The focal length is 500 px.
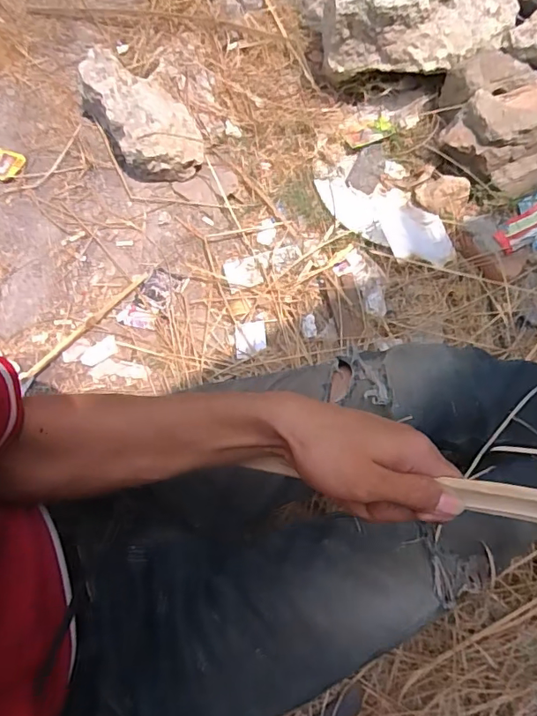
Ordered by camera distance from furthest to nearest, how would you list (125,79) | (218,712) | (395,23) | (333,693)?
(125,79), (395,23), (333,693), (218,712)

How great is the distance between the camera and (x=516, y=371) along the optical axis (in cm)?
62.8

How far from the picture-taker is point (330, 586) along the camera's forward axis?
1.675 ft

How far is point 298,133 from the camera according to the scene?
1.036m

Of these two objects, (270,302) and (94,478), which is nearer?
(94,478)

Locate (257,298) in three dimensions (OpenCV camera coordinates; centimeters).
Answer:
(-2.0, -11.0, 93.3)

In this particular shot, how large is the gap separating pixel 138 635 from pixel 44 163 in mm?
937

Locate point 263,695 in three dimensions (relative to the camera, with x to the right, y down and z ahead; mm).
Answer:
(-5, 319, 469)

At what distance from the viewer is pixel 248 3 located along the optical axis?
1.142m

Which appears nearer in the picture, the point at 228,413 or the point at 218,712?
the point at 228,413

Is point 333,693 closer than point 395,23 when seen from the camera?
Yes

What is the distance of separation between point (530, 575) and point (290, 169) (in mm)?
824

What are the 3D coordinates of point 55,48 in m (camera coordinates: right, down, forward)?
(-0.470, -0.679, 1.105)

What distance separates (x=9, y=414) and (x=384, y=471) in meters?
0.269

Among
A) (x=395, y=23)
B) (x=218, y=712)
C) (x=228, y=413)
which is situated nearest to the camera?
(x=228, y=413)

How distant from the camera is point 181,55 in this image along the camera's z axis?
3.561ft

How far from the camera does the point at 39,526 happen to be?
42.6 cm

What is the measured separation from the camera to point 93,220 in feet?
3.315

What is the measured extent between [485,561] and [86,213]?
922 millimetres

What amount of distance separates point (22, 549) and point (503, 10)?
1.193 meters

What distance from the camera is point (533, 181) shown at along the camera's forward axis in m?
0.923

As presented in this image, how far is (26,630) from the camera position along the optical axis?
34.9 centimetres

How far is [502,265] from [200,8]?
2.830 feet
